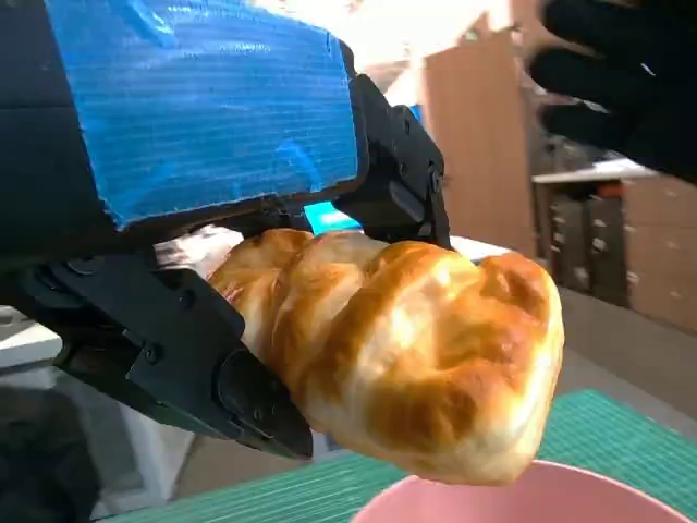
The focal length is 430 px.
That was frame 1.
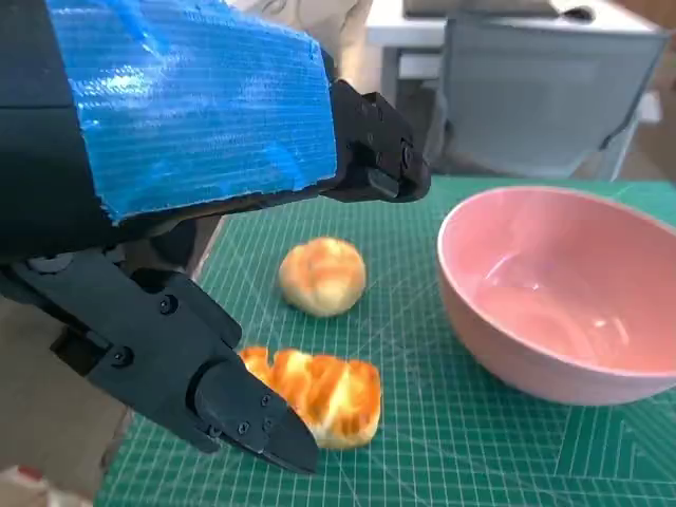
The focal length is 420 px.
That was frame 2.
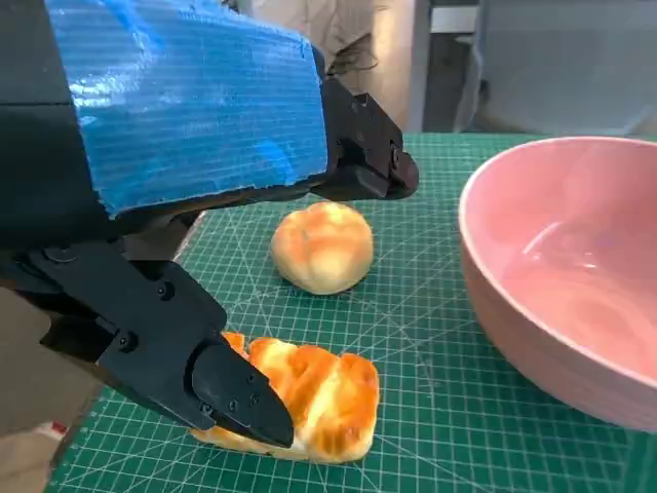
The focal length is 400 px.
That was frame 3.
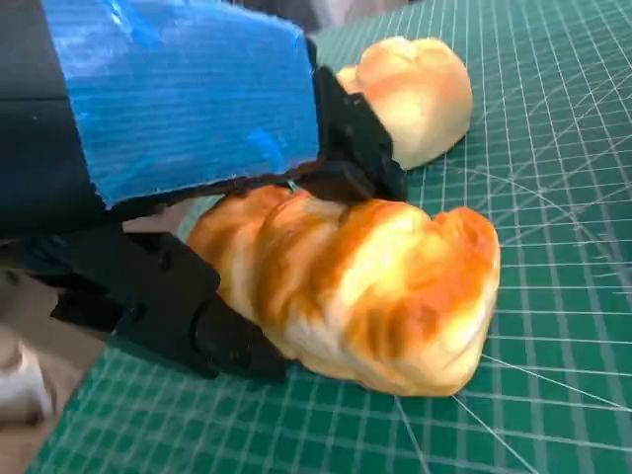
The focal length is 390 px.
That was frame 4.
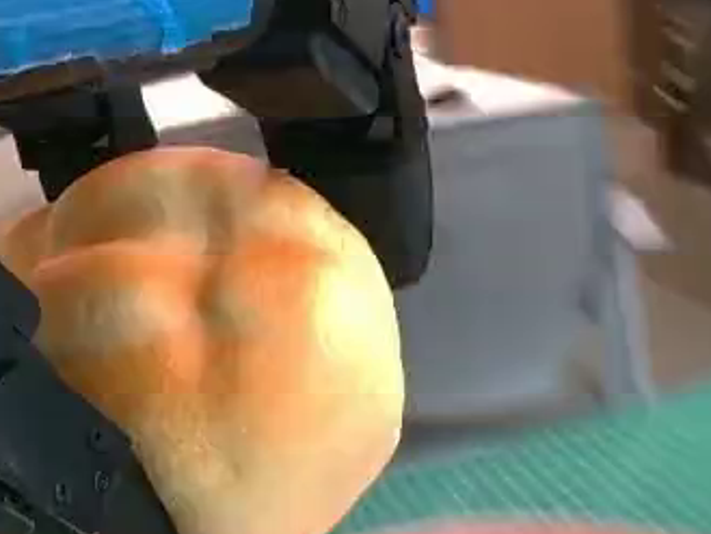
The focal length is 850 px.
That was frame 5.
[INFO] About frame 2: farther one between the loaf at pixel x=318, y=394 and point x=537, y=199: point x=537, y=199
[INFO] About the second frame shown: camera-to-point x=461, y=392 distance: 1.0 feet
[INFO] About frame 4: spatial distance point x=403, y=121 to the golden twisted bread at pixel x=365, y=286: 0.4 feet
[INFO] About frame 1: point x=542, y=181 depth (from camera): 10.5 feet
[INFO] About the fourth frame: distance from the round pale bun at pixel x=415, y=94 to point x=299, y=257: 0.4 feet
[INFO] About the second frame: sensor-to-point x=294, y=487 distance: 0.9 feet
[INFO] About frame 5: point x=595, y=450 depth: 1.5 feet
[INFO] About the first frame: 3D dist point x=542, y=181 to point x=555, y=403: 10.0 feet
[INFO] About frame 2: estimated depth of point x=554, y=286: 1.2 feet
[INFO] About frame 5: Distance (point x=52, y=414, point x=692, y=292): 8.1 feet
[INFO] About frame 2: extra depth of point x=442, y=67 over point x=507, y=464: 2.5 feet
